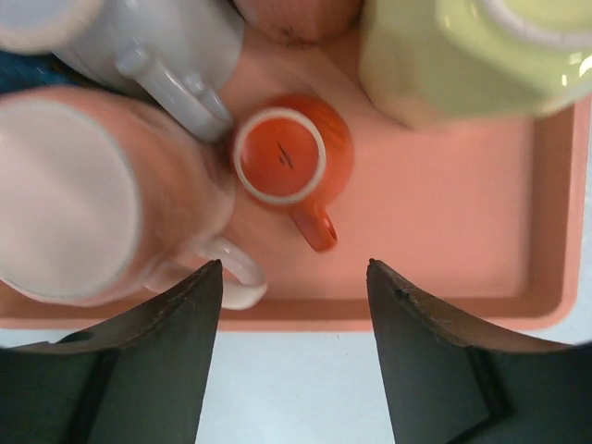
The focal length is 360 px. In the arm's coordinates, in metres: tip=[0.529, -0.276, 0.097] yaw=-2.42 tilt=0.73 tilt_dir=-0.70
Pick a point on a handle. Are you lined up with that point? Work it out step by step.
Handle: at (313, 222)
Where the gripper would land if it went straight down: (304, 249)
Offset right in the image ≈ 0.005 m
Offset up in the image ≈ 0.015 m
Image right, in the arm's axes = (cos(yaw), sin(yaw)) = (cos(-2.42), sin(-2.42)) = (-0.751, -0.661)
Image up, in the arm's axes = (-sin(yaw), cos(yaw)) = (0.661, -0.751)
Move = offset right × image right + offset up × image up = 0.005 × (-0.751, -0.661) + 0.015 × (0.661, -0.751) = (0.006, -0.015) m
New position = tip + move = (0.529, -0.276) + (0.006, -0.015) = (0.535, -0.291) m
Length of the move = √(0.006² + (-0.015)²) = 0.016 m
Lined up (within 0.02 m)? 0.016 < 0.02, so yes
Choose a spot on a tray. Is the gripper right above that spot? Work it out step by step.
Tray: at (469, 207)
Where the gripper would land if it went straight down: (304, 249)
Offset right in the image ≈ 0.087 m
Offset up in the image ≈ 0.019 m
Image right, in the arm's axes = (cos(yaw), sin(yaw)) = (cos(-2.42), sin(-2.42)) = (-0.751, -0.661)
Image up, in the arm's axes = (-sin(yaw), cos(yaw)) = (0.661, -0.751)
Move = offset right × image right + offset up × image up = 0.087 × (-0.751, -0.661) + 0.019 × (0.661, -0.751) = (-0.053, -0.072) m
New position = tip + move = (0.529, -0.276) + (-0.053, -0.072) = (0.476, -0.348) m
Length of the move = √((-0.053)² + (-0.072)²) = 0.089 m
Lined up (within 0.02 m)? 0.089 ≥ 0.02, so no
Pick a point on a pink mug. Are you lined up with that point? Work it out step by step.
Pink mug: at (114, 196)
Where the gripper would land if it went straight down: (304, 249)
Offset right in the image ≈ -0.059 m
Offset up in the image ≈ 0.032 m
Image right, in the arm's axes = (cos(yaw), sin(yaw)) = (cos(-2.42), sin(-2.42)) = (-0.751, -0.661)
Image up, in the arm's axes = (-sin(yaw), cos(yaw)) = (0.661, -0.751)
Move = offset right × image right + offset up × image up = -0.059 × (-0.751, -0.661) + 0.032 × (0.661, -0.751) = (0.065, 0.015) m
New position = tip + move = (0.529, -0.276) + (0.065, 0.015) = (0.594, -0.261) m
Length of the move = √(0.065² + 0.015²) = 0.067 m
Lined up (within 0.02 m)? 0.067 ≥ 0.02, so no
